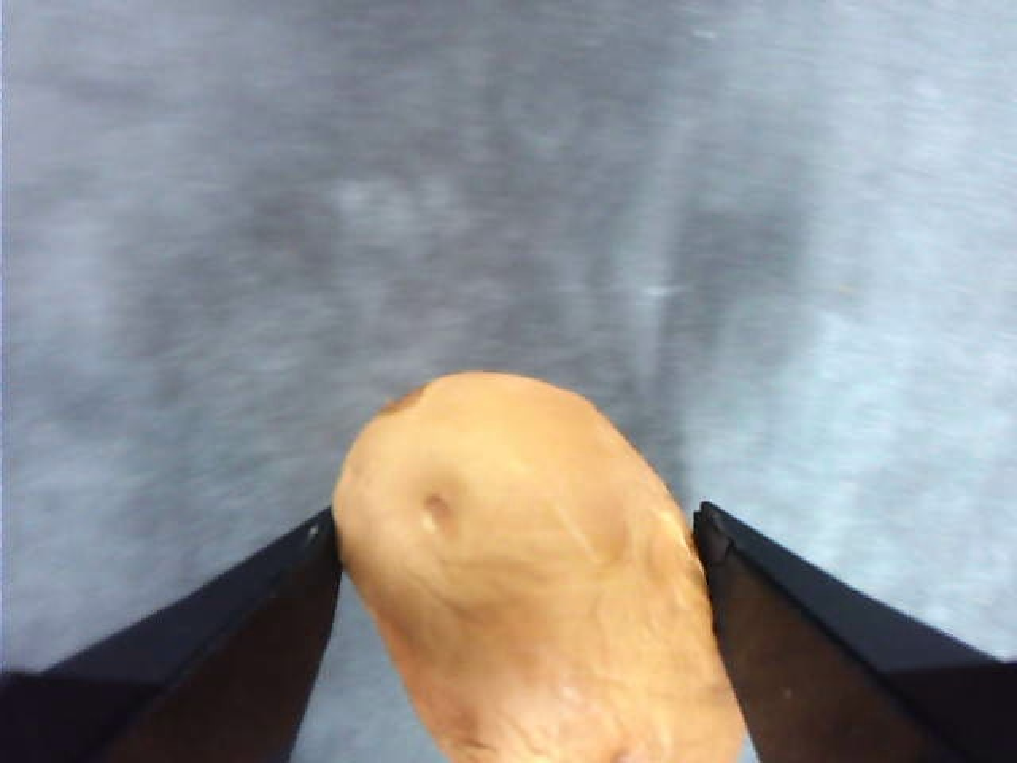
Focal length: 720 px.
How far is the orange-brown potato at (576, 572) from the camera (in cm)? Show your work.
Real size ~ 5.2 cm
Edge pixels: (377, 627), (692, 541)
Size in the image = sqrt((692 - 377)**2 + (627 - 541)**2) = 327 px
Distance from the camera = focal length * real size / size in the image = 720 * 5.2 / 327 = 11.4 cm
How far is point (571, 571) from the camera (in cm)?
10.5
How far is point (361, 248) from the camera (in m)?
0.15
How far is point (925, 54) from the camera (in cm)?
17.9
